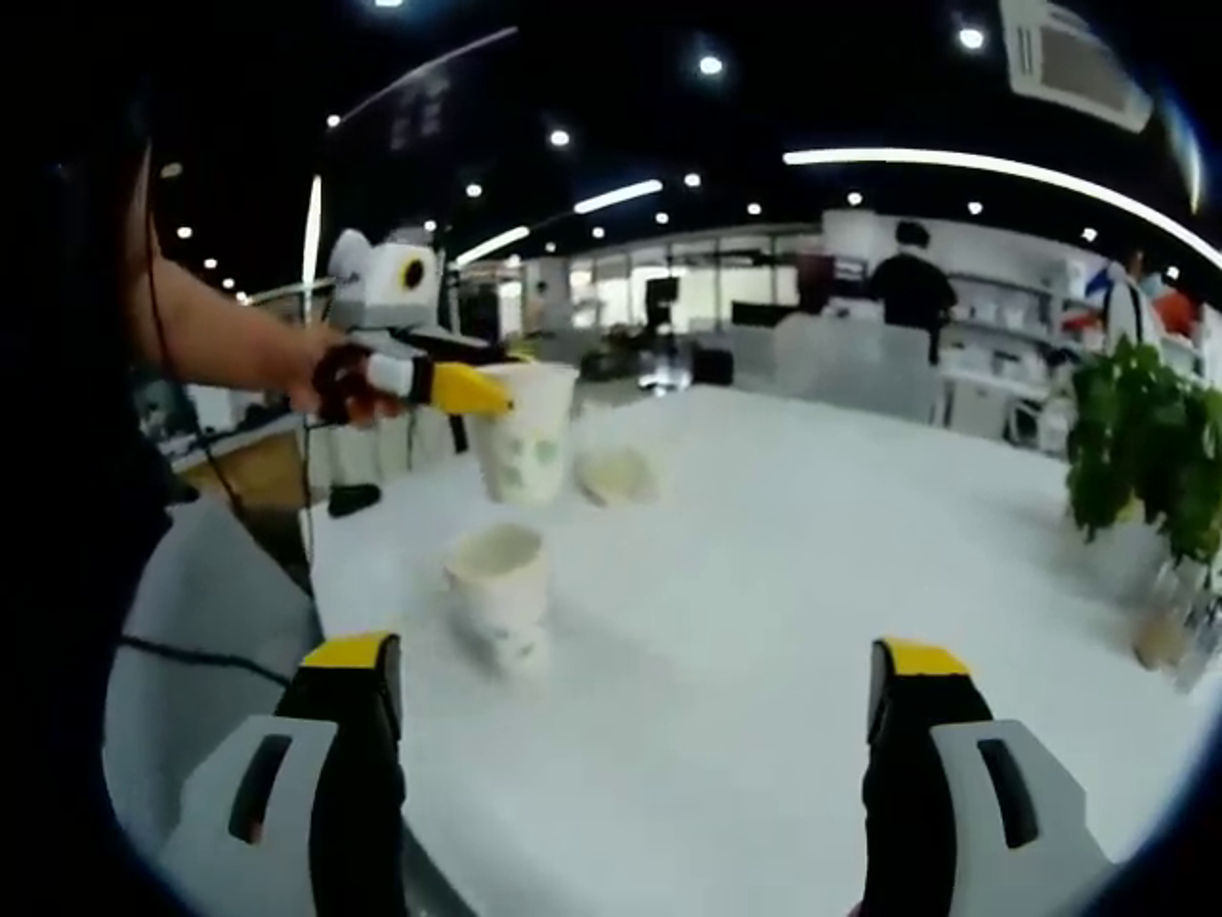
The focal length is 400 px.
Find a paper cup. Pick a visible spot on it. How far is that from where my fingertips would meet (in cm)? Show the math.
Where the fingertips would meet: at (663, 630), depth ~ 12.8 cm
Paper cup: at (520, 444), depth ~ 22.9 cm
Forward = object depth - fingertip depth = 22.9 - 12.8 = 10.1 cm
Right of the fingertips ~ -7.5 cm
Down from the fingertips ~ -6.8 cm
Straight-line distance = sqrt(forward**2 + right**2 + down**2) = sqrt(10.1**2 + (-7.5)**2 + (-6.8)**2) = 14.3 cm
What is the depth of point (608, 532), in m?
0.463
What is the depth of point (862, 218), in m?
3.641
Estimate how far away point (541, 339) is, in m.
5.524
